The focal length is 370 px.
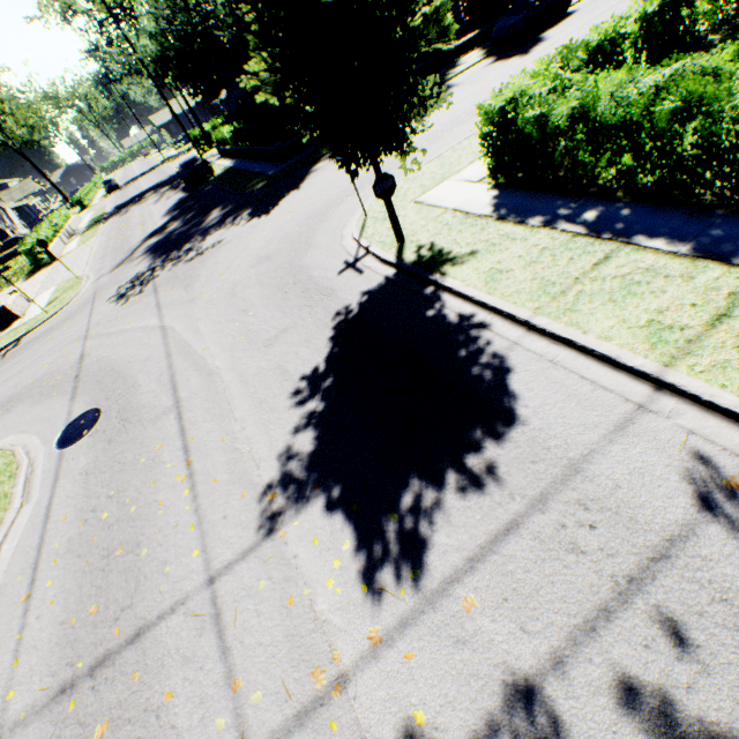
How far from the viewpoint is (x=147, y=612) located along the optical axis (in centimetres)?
448

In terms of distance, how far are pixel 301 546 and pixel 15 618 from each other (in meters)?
4.49

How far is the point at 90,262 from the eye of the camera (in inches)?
873

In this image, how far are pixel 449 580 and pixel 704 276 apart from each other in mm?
4918

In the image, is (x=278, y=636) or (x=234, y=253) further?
(x=234, y=253)

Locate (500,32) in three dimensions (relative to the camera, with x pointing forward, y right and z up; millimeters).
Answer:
(19891, 7055, 18119)

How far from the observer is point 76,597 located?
16.5ft

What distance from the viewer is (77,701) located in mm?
4039

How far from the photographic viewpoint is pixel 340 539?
422 centimetres

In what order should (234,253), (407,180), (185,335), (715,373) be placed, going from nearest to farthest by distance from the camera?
(715,373), (185,335), (407,180), (234,253)

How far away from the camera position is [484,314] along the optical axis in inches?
235

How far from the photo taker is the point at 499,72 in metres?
17.0

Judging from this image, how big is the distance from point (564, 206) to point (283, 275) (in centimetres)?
676

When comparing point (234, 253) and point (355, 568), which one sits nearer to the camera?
point (355, 568)

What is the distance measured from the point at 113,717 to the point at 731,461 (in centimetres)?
653

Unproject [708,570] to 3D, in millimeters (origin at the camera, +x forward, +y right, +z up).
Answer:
(2916, 2675, -1590)

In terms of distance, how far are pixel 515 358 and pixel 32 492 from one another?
9.31 m

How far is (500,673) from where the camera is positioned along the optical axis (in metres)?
2.94

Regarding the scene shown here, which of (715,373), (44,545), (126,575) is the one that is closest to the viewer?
(715,373)

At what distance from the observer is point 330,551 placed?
4.16 m

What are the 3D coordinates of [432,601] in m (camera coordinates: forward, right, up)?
(3.46, 0.59, -2.17)

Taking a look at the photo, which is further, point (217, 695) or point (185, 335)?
point (185, 335)

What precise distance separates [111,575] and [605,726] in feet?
19.0
